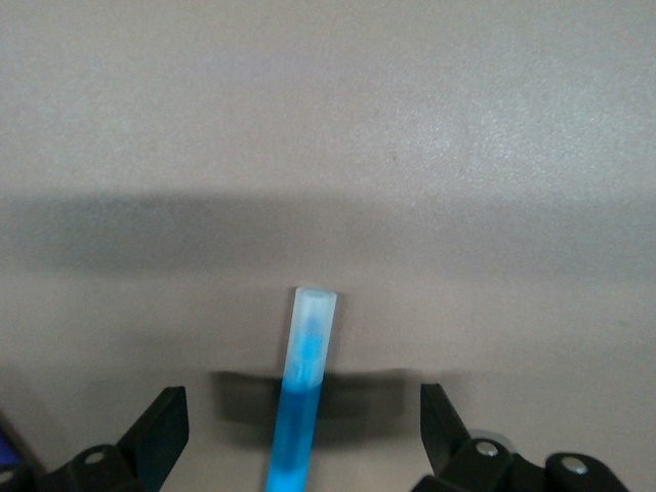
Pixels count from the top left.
**Question:** Can you tell how far the point at x=638, y=126 is from the camera in cm? Round it. Digits only.
**Answer:** 14

**Question:** distance from camera to the blue marker at x=305, y=395 in cm? Round it. Digits only.
**Answer:** 15

**Question:** What's the camera's distance to the point at x=421, y=239 in cm? Round it. Digits only.
**Answer:** 15

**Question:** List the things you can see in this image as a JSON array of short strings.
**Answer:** ["blue stick-like object with a pale translucent end", "two black gripper fingers", "greyish-beige surface"]

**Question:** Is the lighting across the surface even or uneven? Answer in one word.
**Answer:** Uneven

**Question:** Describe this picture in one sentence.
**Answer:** A blue stick-like object with a paler, translucent end lies on a plain greyish-beige surface between two black gripper fingers.

